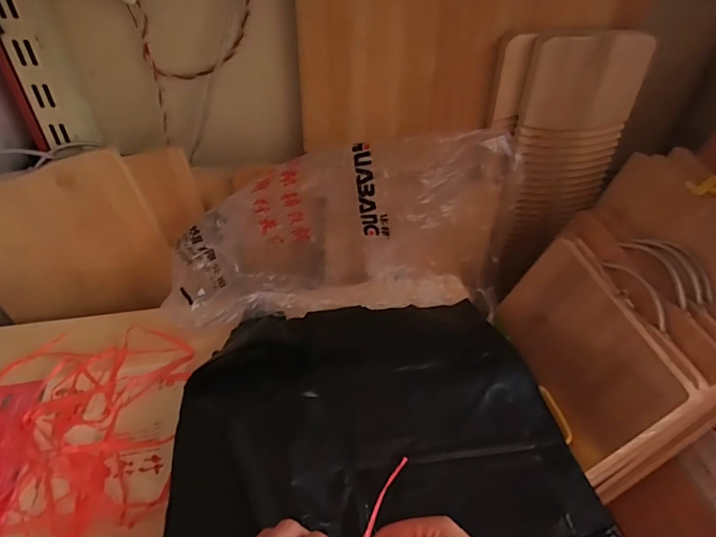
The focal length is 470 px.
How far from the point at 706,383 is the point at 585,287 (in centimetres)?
15.8

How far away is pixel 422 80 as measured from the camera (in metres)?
0.647

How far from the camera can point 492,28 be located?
0.610m

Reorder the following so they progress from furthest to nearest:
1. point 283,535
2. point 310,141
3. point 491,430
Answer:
1. point 310,141
2. point 491,430
3. point 283,535

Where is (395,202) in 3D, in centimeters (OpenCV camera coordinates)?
(4.6, -8.1, 57.6)

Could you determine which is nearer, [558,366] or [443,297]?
[558,366]

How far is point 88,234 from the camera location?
63.8 cm

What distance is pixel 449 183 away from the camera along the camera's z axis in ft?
1.890

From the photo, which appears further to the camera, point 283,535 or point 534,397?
point 534,397

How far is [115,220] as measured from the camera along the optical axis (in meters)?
0.623

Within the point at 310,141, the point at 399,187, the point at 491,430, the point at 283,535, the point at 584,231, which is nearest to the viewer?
the point at 283,535

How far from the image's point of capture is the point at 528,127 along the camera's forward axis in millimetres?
652

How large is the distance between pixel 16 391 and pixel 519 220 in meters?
0.718

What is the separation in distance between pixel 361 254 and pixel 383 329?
0.168 metres

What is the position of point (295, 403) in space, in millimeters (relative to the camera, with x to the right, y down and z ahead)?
(-59, 129, 448)

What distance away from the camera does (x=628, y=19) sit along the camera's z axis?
620 mm

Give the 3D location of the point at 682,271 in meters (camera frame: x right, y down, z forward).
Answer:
(0.367, 0.004, 0.533)

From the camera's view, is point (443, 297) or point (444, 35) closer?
point (444, 35)

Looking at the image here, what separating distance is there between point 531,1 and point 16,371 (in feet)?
2.572

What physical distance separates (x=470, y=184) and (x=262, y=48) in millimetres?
337

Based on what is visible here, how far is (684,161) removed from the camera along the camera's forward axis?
604mm

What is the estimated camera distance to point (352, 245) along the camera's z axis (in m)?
0.677

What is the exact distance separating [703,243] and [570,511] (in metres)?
0.344
